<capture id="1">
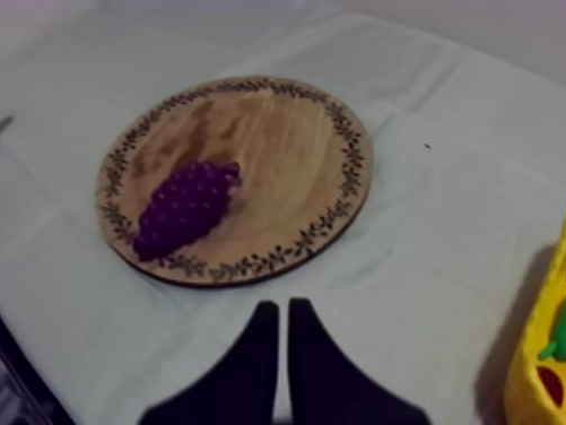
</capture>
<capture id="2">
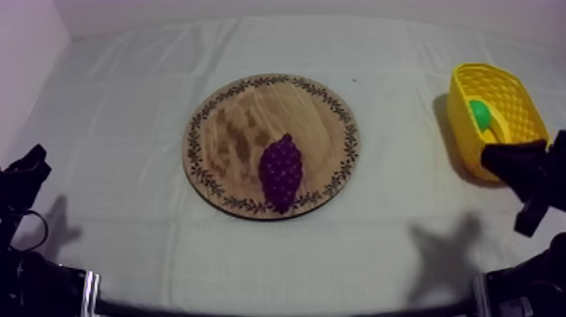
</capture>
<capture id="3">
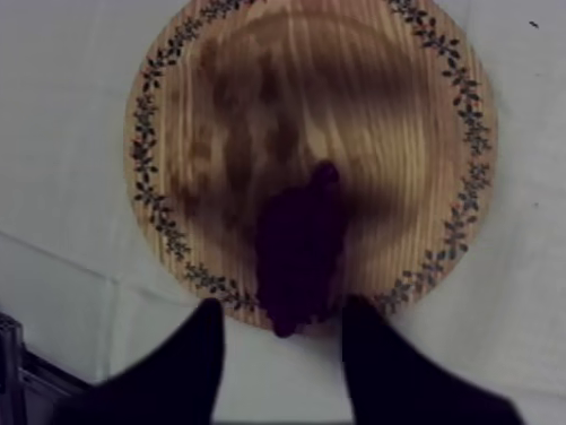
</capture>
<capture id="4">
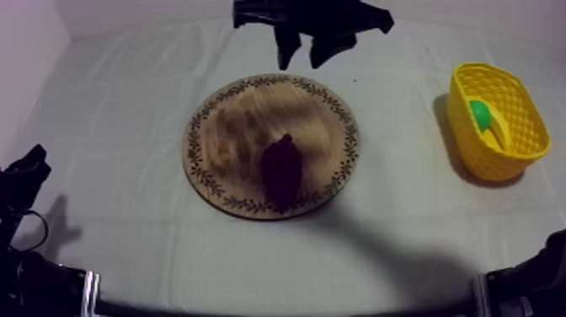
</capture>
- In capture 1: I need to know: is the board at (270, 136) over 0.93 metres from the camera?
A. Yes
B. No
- B.
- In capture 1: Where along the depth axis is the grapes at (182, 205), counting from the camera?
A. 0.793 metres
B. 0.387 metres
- B.
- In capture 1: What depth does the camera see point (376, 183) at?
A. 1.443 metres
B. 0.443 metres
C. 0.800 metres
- B.
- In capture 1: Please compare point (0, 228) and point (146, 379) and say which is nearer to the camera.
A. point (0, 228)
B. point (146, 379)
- B.
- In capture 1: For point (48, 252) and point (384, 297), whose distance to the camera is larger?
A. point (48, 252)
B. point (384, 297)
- A.
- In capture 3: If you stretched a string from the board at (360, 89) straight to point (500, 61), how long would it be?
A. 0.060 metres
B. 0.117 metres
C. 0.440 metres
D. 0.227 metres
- B.
